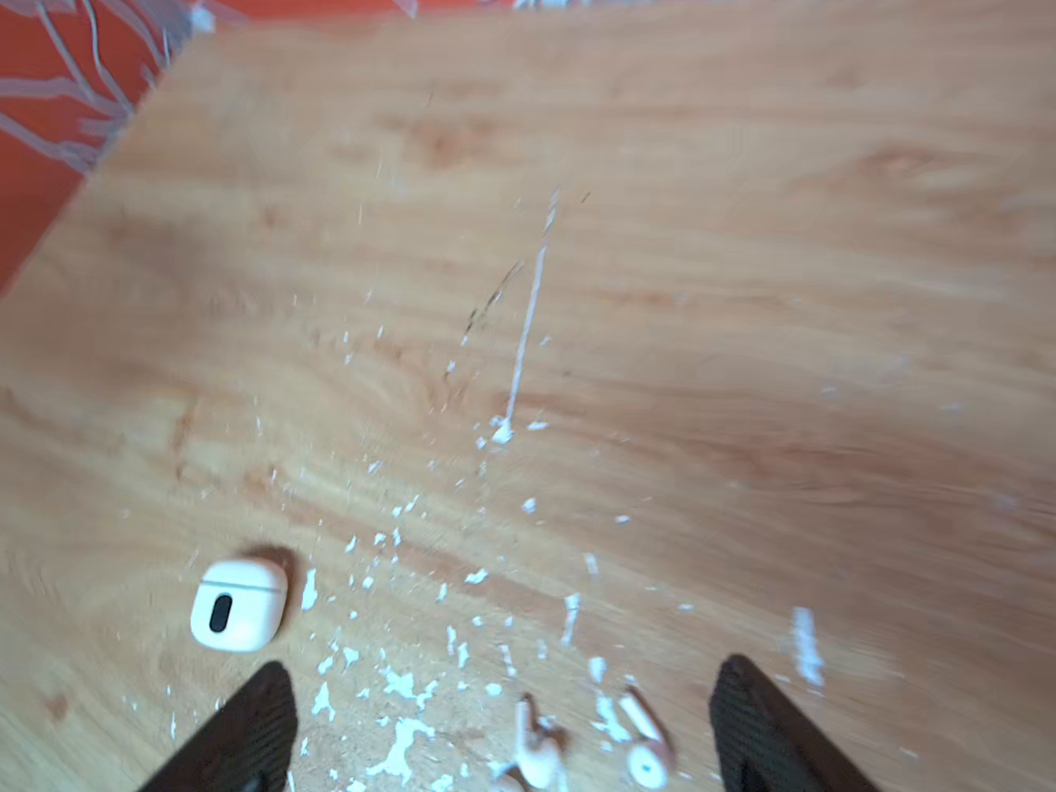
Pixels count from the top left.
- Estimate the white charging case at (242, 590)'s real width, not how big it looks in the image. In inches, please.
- 2.0 in
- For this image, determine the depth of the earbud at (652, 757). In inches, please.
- 8.9 in
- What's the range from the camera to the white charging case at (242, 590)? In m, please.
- 0.295 m
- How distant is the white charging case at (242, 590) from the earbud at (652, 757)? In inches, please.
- 8.8 in
